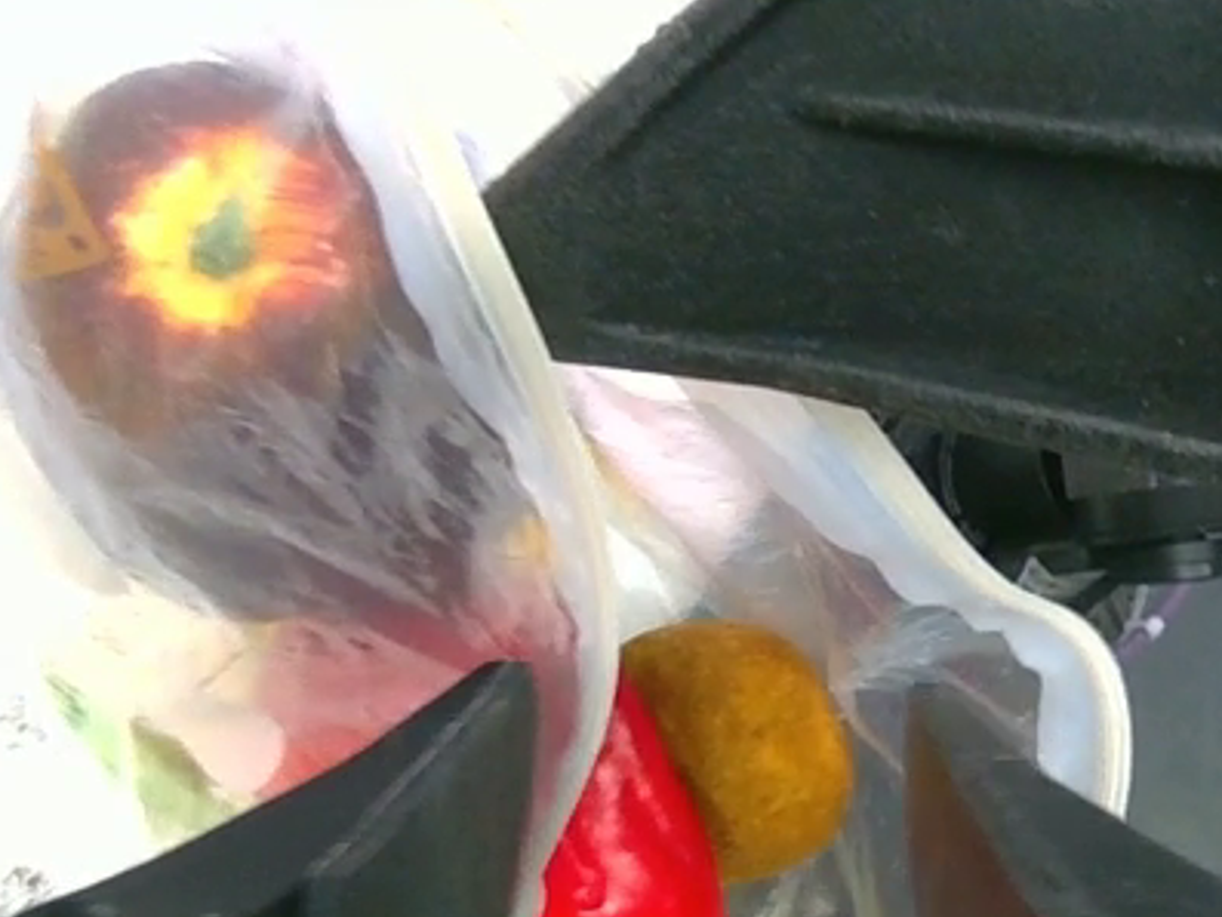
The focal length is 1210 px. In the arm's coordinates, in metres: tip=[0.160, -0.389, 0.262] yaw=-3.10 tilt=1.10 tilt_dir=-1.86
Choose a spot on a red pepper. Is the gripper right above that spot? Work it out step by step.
Red pepper: pixel (617, 884)
Where the gripper would land: (299, 715)
Offset right in the image ~ 0.012 m
Offset up in the image ~ -0.028 m
Image right, in the arm's axes = (cos(yaw), sin(yaw)) = (cos(-3.10), sin(-3.10)) = (-0.999, -0.042)
Image up, in the arm's axes = (-sin(yaw), cos(yaw)) = (0.042, -0.999)
Move = offset right * image right + offset up * image up = 0.012 * (-0.999, -0.042) + (-0.028) * (0.042, -0.999) = (-0.013, 0.027) m
Target = tip + move = (0.160, -0.389) + (-0.013, 0.027) = (0.147, -0.362) m
Distance to move = sqrt((-0.013)**2 + 0.027**2) = 0.030 m
Lined up (within 0.02 m)? 0.030 >= 0.02, so no
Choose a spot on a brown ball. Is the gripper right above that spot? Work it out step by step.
Brown ball: pixel (740, 746)
Where the gripper would land: (299, 715)
Offset right in the image ~ 0.038 m
Offset up in the image ~ -0.006 m
Image right, in the arm's axes = (cos(yaw), sin(yaw)) = (cos(-3.10), sin(-3.10)) = (-0.999, -0.042)
Image up, in the arm's axes = (-sin(yaw), cos(yaw)) = (0.042, -0.999)
Move = offset right * image right + offset up * image up = 0.038 * (-0.999, -0.042) + (-0.006) * (0.042, -0.999) = (-0.038, 0.004) m
Target = tip + move = (0.160, -0.389) + (-0.038, 0.004) = (0.122, -0.385) m
Distance to move = sqrt((-0.038)**2 + 0.004**2) = 0.038 m
Lined up (within 0.02 m)? 0.038 >= 0.02, so no
